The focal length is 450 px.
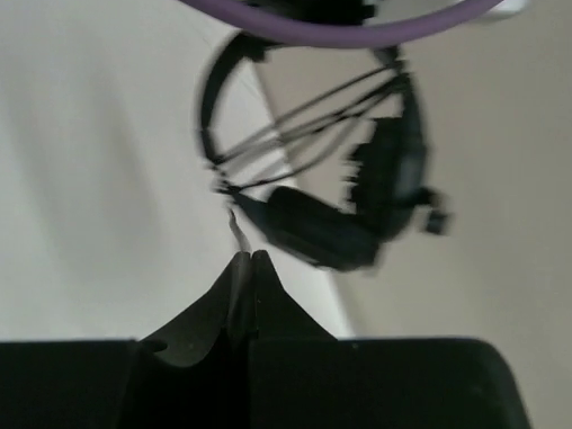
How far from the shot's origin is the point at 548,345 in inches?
21.66

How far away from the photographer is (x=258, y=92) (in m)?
0.777

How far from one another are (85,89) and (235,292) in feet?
1.861

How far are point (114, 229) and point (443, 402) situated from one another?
562mm

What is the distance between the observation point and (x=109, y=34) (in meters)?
0.624

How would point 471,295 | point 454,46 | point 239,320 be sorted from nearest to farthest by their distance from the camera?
point 239,320 → point 454,46 → point 471,295

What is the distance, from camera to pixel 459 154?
574 mm

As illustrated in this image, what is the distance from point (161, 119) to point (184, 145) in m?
0.049

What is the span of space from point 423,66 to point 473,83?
2.77 inches

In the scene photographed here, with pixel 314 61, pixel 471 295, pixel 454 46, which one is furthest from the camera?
pixel 314 61

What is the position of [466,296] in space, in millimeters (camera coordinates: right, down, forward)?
(244, 111, 612)

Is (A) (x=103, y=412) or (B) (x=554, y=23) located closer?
(A) (x=103, y=412)

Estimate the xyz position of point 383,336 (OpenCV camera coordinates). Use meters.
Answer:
(0.156, 0.196, 0.728)

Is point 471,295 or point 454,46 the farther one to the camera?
point 471,295

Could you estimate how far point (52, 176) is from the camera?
0.518 metres

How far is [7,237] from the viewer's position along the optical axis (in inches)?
18.49

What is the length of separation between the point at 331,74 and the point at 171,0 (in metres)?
0.296

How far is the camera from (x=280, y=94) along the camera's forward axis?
769 mm

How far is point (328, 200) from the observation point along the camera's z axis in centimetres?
74.7

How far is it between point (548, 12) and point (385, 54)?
0.268 metres

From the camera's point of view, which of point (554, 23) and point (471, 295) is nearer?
point (554, 23)

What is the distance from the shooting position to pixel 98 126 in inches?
22.57

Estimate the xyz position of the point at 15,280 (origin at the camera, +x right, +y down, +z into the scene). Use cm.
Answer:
(-28.9, 7.1, 46.2)
